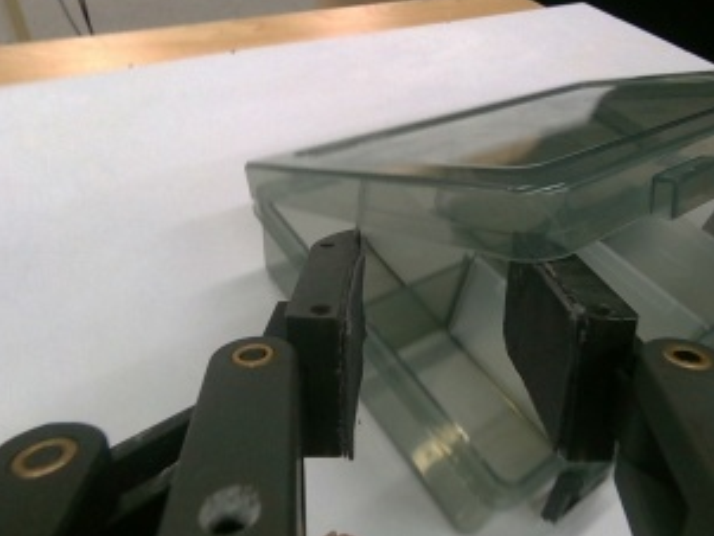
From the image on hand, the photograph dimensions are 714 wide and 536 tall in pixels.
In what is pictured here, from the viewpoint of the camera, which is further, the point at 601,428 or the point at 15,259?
the point at 15,259

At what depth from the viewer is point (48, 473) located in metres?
0.055

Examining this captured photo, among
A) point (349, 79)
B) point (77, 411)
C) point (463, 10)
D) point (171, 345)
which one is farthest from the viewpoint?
point (463, 10)

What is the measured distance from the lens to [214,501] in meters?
0.050

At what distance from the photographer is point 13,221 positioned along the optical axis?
0.729 ft

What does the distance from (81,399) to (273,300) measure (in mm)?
73

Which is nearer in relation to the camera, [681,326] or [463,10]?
[681,326]

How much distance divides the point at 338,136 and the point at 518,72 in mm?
184

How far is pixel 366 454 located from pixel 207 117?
0.213 metres

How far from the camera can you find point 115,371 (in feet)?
0.580

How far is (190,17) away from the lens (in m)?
2.000

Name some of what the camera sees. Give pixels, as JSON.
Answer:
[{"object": "lid", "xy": [546, 138]}]

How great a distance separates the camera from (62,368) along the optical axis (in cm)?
17.5

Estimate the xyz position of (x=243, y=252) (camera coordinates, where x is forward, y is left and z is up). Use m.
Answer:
(0.222, 0.048, 0.007)

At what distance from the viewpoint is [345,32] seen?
46.0cm

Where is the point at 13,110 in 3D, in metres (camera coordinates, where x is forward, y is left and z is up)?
(0.279, 0.181, 0.083)

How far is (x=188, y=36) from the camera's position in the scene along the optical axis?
1.358 feet

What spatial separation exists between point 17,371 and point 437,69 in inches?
12.77
